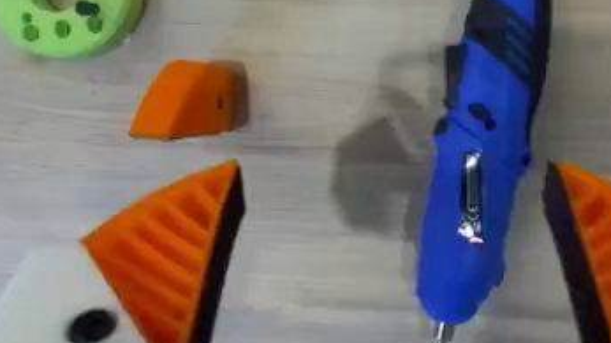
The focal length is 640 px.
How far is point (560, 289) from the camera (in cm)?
38.1
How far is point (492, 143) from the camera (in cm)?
33.6
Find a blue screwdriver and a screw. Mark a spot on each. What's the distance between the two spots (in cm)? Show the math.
Blue screwdriver: at (481, 148), depth ~ 33.5 cm
Screw: at (87, 11), depth ~ 35.6 cm
Gap across the image ~ 22.8 cm
Depth gap = 35.6 - 33.5 = 2.1 cm
Distance = sqrt(gap across the image**2 + depth gap**2) = sqrt(22.8**2 + 2.1**2) = 22.9 cm
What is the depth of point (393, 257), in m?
0.39
